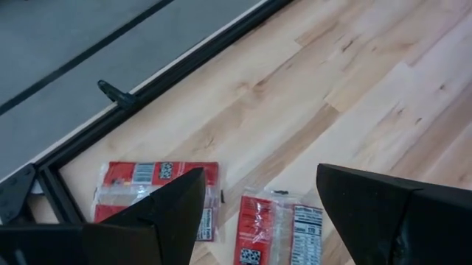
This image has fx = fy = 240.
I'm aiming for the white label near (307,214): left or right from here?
right
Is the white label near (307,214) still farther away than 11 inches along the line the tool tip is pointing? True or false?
false
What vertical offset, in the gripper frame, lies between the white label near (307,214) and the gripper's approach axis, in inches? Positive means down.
+5.3
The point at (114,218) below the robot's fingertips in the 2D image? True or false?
true
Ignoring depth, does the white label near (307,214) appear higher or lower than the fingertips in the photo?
lower
